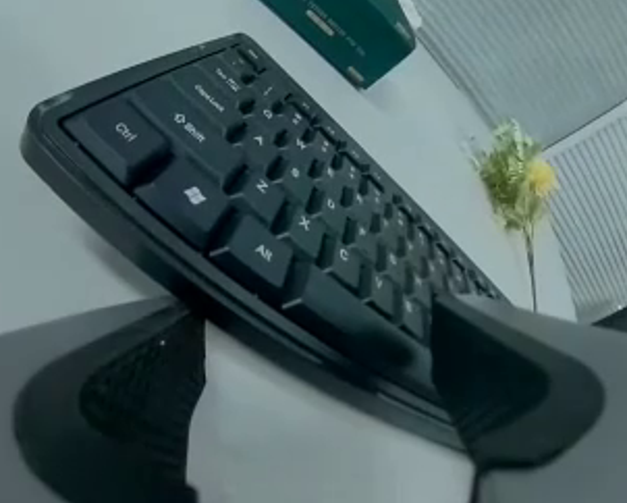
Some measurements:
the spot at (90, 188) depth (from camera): 0.069 m
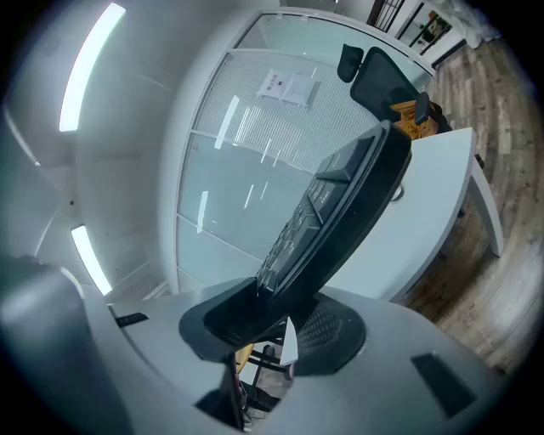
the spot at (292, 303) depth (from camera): 0.073 m
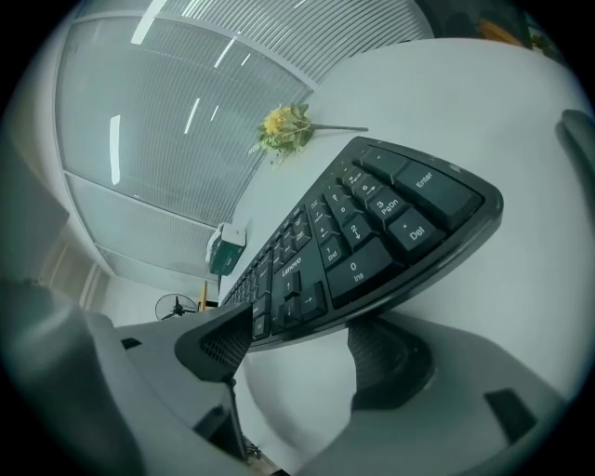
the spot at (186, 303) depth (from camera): 1.829 m
